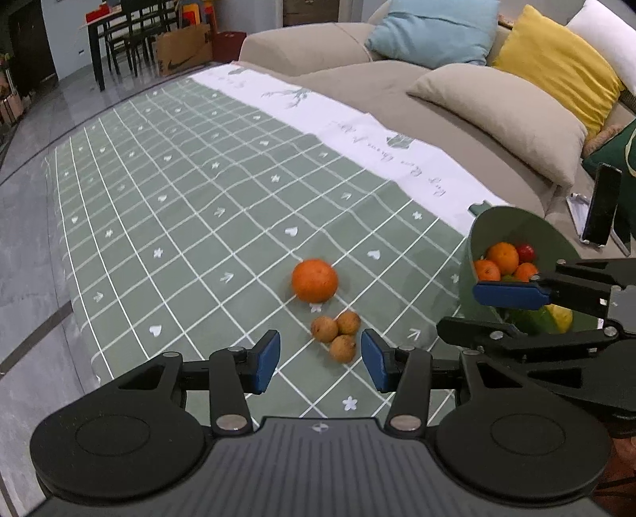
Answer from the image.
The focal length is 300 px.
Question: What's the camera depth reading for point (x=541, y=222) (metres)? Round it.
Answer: about 0.30 m

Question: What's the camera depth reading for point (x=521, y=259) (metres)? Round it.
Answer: about 0.32 m

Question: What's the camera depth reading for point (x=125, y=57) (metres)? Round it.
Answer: about 2.27 m

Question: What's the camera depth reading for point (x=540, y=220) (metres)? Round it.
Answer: about 0.30 m

